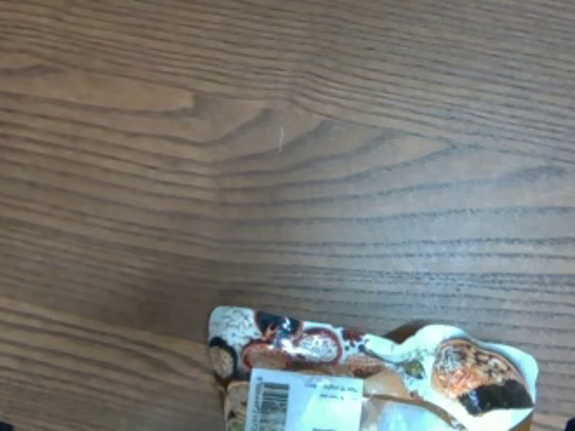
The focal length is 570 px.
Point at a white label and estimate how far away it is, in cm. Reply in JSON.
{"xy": [303, 407], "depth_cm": 24.2}
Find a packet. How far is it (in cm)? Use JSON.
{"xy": [376, 424], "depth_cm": 24.8}
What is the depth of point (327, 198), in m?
0.281
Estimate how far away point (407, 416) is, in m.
0.249
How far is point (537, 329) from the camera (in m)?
0.272
